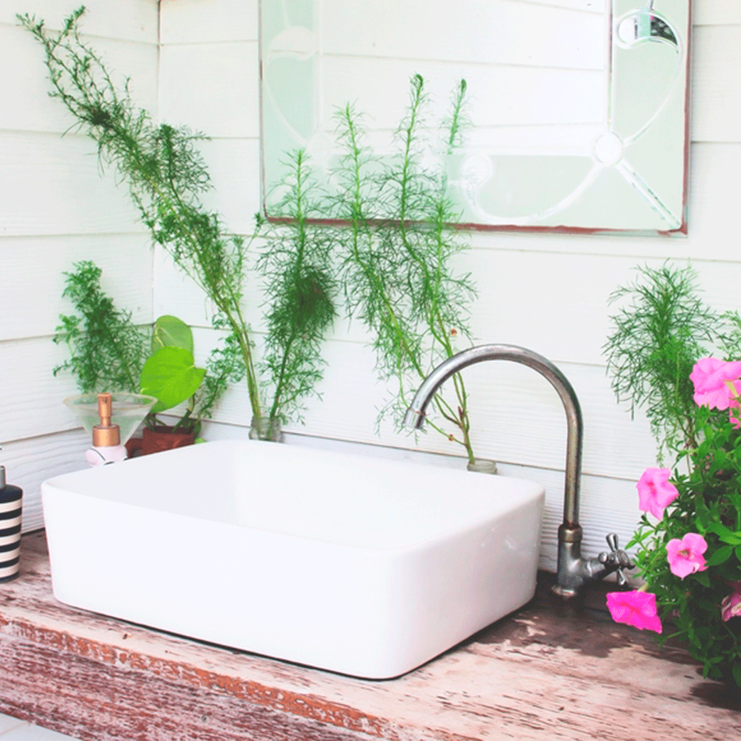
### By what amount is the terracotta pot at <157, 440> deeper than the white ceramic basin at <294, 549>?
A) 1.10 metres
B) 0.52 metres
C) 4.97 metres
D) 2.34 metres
B

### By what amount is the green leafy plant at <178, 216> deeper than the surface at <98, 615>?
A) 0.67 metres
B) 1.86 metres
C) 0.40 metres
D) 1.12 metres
C

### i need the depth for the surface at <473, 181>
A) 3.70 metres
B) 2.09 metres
B

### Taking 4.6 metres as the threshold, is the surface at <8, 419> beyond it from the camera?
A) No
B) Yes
A

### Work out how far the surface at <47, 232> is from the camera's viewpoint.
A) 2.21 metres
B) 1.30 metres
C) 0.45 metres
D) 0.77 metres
A

